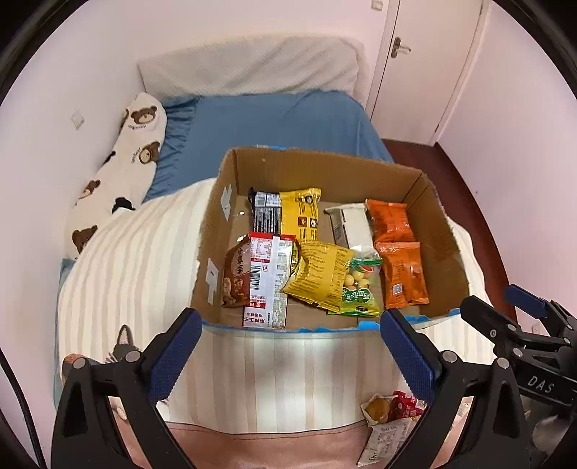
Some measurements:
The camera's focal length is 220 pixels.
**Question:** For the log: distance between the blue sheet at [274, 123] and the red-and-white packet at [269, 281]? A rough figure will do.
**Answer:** My estimate is 97 centimetres.

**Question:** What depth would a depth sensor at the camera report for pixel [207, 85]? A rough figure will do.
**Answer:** Roughly 108 centimetres.

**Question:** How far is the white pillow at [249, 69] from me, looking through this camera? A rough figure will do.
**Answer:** 103 centimetres or so.

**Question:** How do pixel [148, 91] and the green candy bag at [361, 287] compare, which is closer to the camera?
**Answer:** Looks like the green candy bag at [361, 287].

